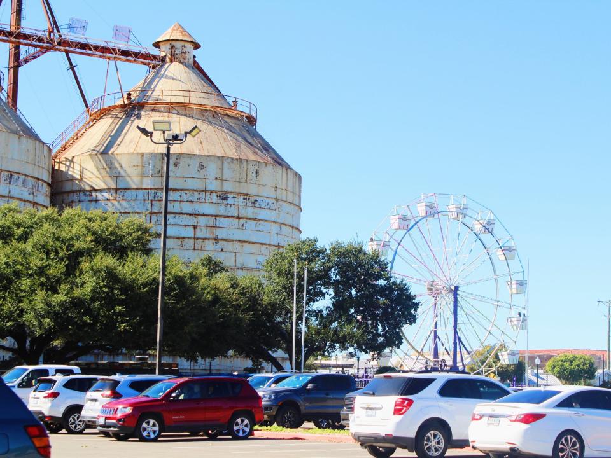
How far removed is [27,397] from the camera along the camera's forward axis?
29.0 meters

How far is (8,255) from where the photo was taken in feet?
147

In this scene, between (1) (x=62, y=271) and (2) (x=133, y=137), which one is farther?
(2) (x=133, y=137)

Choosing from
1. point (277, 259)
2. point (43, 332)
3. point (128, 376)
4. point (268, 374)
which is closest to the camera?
point (128, 376)

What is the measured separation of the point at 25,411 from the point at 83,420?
18.4 metres

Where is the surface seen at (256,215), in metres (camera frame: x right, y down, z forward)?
(-3.52, -0.94, 70.25)

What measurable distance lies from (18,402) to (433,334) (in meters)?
57.3

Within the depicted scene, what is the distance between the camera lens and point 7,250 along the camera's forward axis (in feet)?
147

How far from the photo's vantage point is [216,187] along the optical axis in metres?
68.6

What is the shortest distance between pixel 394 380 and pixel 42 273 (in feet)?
93.8

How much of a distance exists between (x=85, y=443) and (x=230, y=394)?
392cm

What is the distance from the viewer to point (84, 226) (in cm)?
4819

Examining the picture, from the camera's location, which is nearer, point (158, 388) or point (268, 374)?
point (158, 388)

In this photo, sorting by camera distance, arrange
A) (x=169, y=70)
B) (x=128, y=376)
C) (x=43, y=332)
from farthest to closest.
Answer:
(x=169, y=70) > (x=43, y=332) > (x=128, y=376)

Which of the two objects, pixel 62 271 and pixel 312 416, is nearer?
pixel 312 416

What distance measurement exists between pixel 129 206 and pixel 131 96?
1095 centimetres

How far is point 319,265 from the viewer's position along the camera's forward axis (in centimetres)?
6278

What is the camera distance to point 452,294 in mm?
65250

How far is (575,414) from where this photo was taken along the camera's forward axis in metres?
17.4

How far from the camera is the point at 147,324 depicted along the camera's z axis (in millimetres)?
44750

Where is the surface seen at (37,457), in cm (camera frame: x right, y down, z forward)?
(-240, 205, 873)

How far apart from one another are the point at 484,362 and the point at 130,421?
48.2 meters

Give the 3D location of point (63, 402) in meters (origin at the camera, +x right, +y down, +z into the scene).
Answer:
(-6.77, 4.88, 27.20)
